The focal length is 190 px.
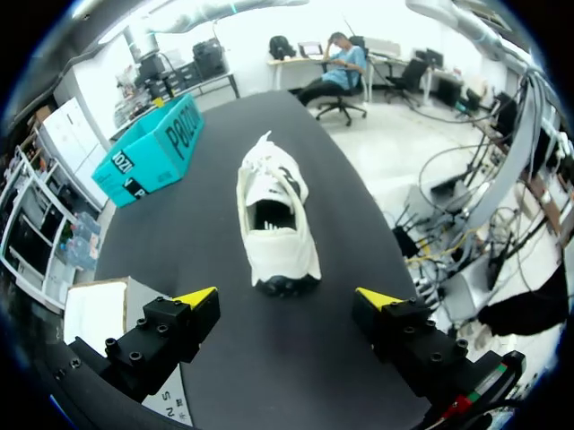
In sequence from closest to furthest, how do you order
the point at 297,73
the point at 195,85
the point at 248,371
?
1. the point at 248,371
2. the point at 195,85
3. the point at 297,73

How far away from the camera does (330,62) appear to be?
59.84 inches

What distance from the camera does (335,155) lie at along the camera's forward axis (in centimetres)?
39.5

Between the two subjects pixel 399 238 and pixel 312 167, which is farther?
pixel 399 238

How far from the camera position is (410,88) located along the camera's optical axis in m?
1.953

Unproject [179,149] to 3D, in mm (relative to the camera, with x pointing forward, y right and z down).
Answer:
(431, -298, -196)

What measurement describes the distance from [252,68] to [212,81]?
0.758m

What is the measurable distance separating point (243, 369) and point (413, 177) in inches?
67.00

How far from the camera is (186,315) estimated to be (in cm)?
7.1

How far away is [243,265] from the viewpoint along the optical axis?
0.889 ft

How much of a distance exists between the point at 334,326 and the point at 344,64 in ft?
7.325

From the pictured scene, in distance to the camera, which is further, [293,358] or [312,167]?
[312,167]

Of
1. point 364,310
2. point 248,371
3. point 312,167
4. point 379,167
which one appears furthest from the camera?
point 379,167

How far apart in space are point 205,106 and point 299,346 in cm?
343.4

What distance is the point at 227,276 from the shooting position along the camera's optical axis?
0.865ft

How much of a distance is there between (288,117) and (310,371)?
2.077 ft

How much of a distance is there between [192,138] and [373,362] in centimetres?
71.2

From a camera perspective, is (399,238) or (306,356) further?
(399,238)

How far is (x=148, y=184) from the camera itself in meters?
0.404

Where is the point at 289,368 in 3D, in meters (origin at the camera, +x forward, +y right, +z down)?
(0.179, 0.001, 0.180)

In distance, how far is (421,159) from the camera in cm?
147.1

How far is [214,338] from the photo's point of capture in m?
0.209

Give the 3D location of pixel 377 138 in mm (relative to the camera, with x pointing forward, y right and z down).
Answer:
(1721, 939, -873)
